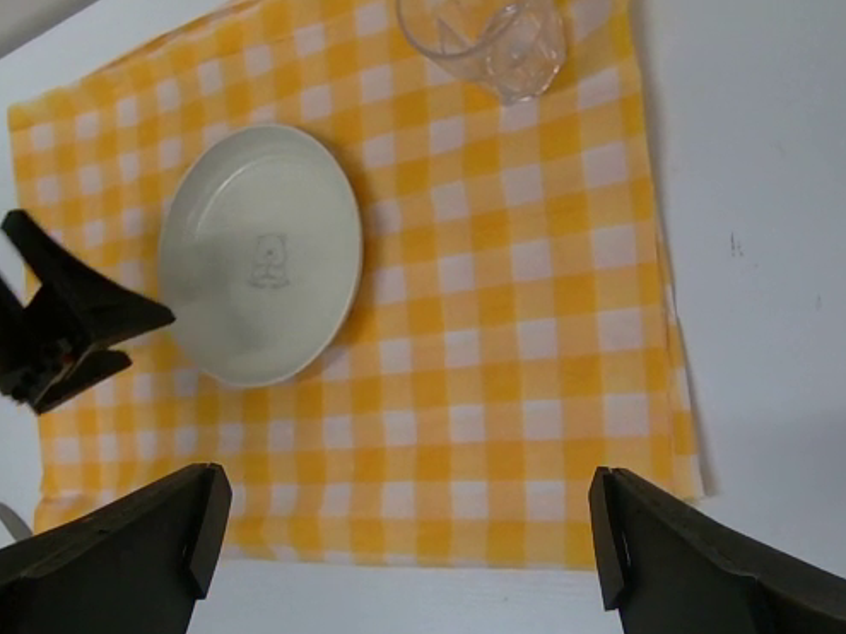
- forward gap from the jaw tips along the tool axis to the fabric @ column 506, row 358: 21.7 centimeters
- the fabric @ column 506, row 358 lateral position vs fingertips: right 5.2 centimeters
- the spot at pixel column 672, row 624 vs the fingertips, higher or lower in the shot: lower
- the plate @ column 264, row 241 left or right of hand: left
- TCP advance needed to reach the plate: 34.7 centimeters
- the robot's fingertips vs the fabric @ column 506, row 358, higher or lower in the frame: lower
